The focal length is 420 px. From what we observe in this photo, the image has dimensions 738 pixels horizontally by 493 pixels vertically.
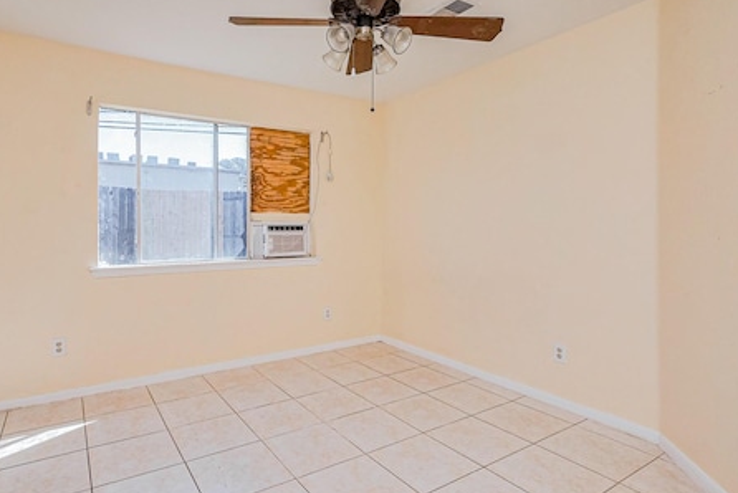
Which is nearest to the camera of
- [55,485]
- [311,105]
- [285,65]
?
[55,485]

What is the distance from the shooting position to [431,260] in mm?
3979

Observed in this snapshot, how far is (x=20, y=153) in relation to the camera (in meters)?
2.55

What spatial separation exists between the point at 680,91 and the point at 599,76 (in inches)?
20.4

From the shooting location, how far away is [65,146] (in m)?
2.71

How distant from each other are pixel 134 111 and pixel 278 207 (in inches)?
56.2

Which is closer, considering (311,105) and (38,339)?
(38,339)

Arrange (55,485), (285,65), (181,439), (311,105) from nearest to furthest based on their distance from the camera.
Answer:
(55,485), (181,439), (285,65), (311,105)

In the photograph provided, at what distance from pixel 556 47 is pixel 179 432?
11.3 ft

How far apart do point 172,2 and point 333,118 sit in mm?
2040

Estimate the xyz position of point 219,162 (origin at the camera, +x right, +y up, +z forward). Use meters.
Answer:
(-1.31, 0.73, 3.50)

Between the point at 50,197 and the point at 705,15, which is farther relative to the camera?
the point at 50,197

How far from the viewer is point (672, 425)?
2491 mm

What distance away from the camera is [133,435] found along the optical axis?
7.88 feet

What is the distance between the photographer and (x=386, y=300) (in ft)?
14.7

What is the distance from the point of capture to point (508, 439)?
2.61m

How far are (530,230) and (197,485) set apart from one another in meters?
2.60

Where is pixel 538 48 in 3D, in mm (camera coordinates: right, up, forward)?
(1159, 1385, 3019)

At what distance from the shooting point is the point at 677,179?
2.37 metres

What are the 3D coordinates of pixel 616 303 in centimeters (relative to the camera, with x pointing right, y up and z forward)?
(146, -33, 275)

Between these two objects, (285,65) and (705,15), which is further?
(285,65)

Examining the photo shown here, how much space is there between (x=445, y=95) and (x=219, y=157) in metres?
2.05

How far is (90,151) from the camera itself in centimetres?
281
